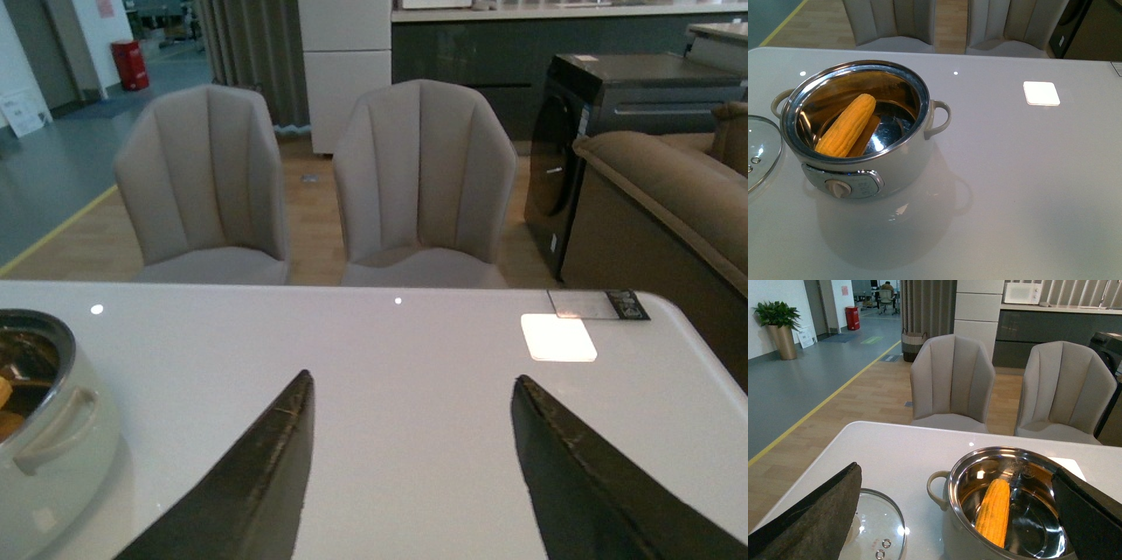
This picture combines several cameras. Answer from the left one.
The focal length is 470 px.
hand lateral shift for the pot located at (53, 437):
left: 26 cm
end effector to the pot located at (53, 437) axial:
18 cm
